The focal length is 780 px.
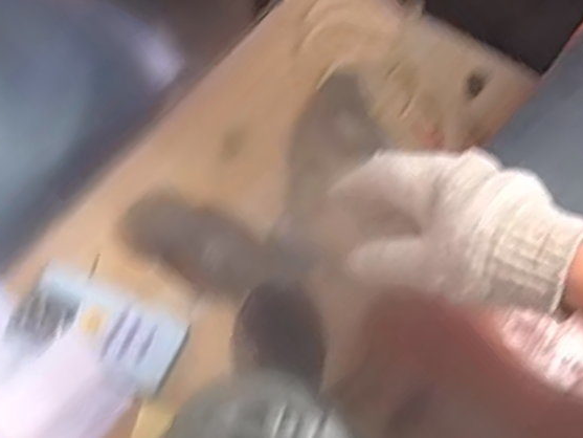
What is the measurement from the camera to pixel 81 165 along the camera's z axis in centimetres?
112.1

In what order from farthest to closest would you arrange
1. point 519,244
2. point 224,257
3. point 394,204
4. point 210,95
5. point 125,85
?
point 125,85, point 210,95, point 224,257, point 394,204, point 519,244

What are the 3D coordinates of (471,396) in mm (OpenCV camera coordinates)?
(170, 168, 744)

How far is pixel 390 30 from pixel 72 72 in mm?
524

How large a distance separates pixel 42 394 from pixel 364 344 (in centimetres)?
31.0

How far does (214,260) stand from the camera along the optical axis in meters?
0.809

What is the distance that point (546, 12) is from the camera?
0.890 m

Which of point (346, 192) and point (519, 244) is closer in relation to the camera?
point (519, 244)

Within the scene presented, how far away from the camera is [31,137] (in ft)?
3.783

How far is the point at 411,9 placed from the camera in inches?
38.84

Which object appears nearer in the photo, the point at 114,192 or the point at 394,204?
the point at 394,204

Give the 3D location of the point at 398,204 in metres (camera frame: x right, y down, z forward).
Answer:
(0.060, -0.008, 0.445)

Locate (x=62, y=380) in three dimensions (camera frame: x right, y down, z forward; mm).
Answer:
(-221, 156, 750)

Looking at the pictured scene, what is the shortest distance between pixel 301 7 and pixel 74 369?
0.523 metres

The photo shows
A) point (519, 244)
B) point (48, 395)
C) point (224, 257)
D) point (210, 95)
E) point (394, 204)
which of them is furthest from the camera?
point (210, 95)

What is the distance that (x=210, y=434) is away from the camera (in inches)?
19.12

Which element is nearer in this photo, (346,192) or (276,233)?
(346,192)

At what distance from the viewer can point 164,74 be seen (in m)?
1.236

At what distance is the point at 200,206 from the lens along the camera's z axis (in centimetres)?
84.0

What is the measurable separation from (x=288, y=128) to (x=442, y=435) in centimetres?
37.6

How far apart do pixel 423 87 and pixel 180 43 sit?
0.542m

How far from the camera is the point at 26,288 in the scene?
0.786 metres

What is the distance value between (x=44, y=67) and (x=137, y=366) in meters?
0.644
